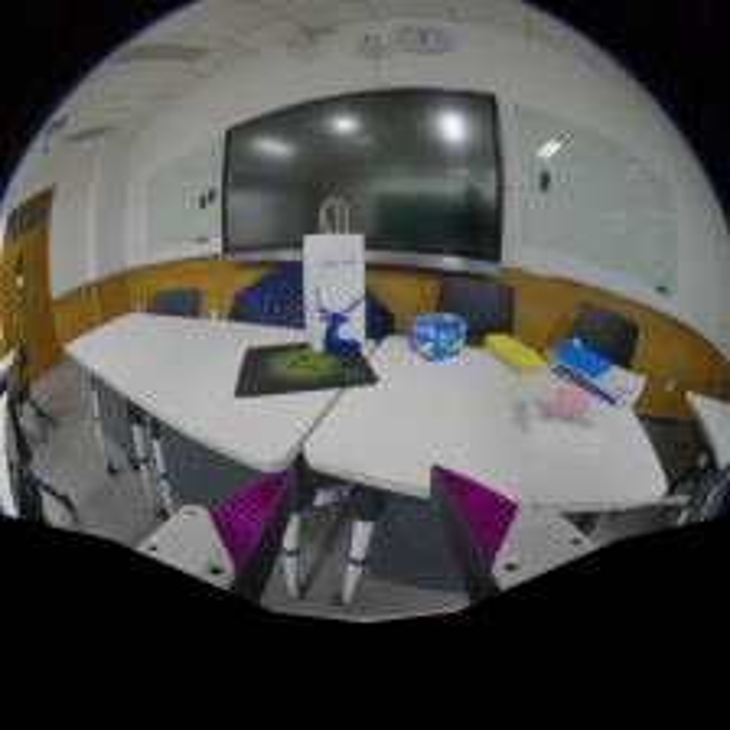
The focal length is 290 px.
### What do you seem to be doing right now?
I seem to be approaching the tables with my gripper open, perhaps to pick something up, but I'm not holding anything yet.

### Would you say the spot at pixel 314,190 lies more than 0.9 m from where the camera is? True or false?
True.

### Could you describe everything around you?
I'm in a meeting room or classroom with white tables pushed together and dark chairs around them. On the tables are a white paper bag with a blue deer on it, a black and green mat, a blue and white box, a yellow item, some blue and white packaging and a small pink item on a pale container. Behind them, a large dark screen hangs on the wall between two glossy writing boards, and there's a wooden door on the left.

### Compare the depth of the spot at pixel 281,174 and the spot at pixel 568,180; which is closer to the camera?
The spot at pixel 568,180.

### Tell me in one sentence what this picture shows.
It shows a wide fisheye view of white tables with a paper bag, a mat and a few colourful items on them, in front of a big dark wall screen.

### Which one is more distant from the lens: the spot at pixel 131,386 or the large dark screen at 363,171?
The large dark screen at 363,171.

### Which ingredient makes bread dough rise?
Yeast

